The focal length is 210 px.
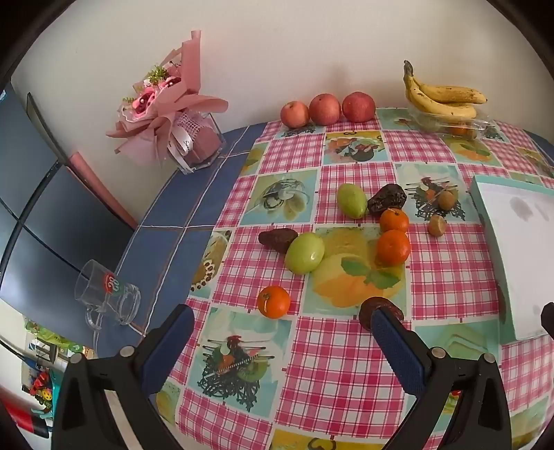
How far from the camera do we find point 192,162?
19.48 inches

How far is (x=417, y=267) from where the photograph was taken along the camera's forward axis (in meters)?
0.205

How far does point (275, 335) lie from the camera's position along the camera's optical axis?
220mm

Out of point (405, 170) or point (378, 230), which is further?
point (405, 170)

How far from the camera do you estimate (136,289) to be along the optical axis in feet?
1.091

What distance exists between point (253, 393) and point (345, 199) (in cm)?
25.1

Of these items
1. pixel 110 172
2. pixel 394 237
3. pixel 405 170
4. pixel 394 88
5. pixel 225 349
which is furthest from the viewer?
pixel 110 172

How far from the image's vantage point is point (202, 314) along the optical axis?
26.5cm

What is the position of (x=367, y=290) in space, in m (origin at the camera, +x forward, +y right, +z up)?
(0.214, 0.094, -0.051)

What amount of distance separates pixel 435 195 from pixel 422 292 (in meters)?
0.154

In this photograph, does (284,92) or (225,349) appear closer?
(225,349)

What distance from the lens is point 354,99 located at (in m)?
0.363

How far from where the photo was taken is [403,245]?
0.196m

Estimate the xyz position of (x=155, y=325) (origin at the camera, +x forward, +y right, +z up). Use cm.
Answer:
(28.0, -20.0, -13.1)

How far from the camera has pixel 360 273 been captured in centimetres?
22.7

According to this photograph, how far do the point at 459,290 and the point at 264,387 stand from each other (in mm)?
239

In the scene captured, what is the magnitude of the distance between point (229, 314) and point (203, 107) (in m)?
0.376

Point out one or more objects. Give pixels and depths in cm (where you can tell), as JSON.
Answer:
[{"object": "dark avocado", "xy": [367, 310], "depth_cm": 17.9}, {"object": "clear container", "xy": [434, 123]}, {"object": "glass mug", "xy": [107, 298]}, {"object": "clear box", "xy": [204, 151]}]
